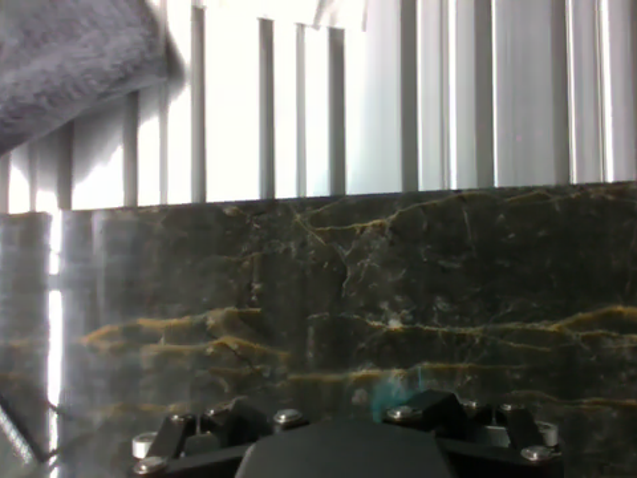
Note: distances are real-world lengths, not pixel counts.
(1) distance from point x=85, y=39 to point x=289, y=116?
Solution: About 116 mm.
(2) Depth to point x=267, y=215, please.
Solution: About 336 mm.
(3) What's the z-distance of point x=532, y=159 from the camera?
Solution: About 313 mm.
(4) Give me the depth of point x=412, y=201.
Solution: About 321 mm.
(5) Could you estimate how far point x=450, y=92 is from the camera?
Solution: About 322 mm.
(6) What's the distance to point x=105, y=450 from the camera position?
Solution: About 348 mm.
